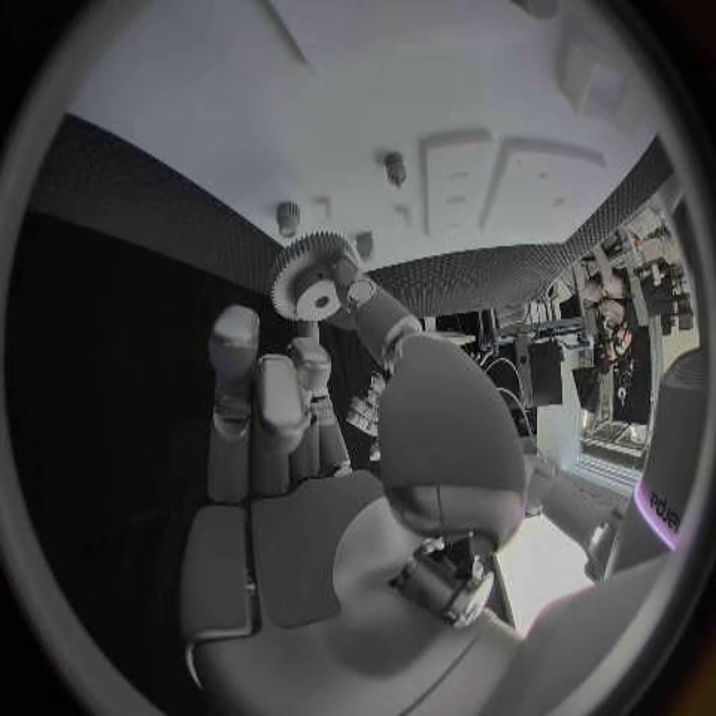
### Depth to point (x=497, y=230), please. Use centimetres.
Depth: 18.8cm.

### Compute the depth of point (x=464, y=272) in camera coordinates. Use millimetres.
That's 317mm.

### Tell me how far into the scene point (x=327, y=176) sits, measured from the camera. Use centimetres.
Maybe 13.1cm.

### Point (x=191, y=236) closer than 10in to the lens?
Yes.

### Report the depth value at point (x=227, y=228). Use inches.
Its depth is about 6.5in.

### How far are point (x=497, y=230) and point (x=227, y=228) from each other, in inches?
Around 12.0in.

